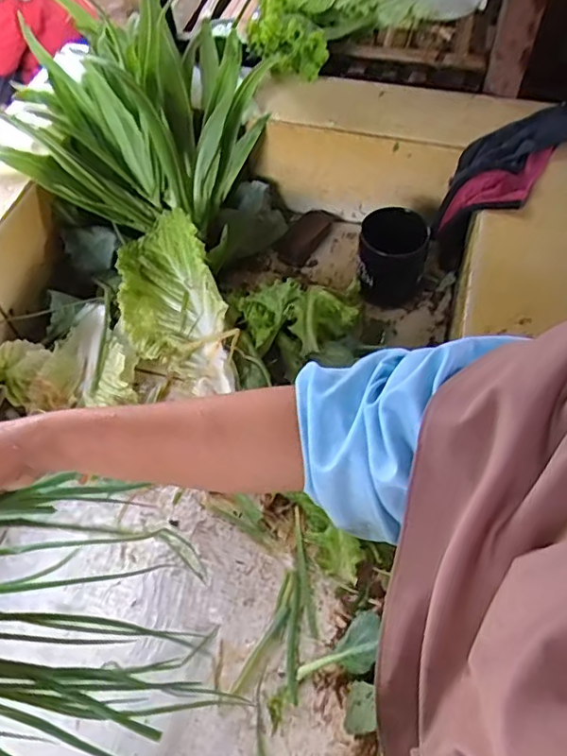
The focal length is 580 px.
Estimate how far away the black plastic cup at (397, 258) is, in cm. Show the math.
Opposite edges: (393, 207), (393, 308)
Actual size ~ 13.0 cm
Size in the image = 308 - 207 = 101 px
Distance = focal length * actual size / size in the image = 580 * 13.0 / 101 = 74.7 cm
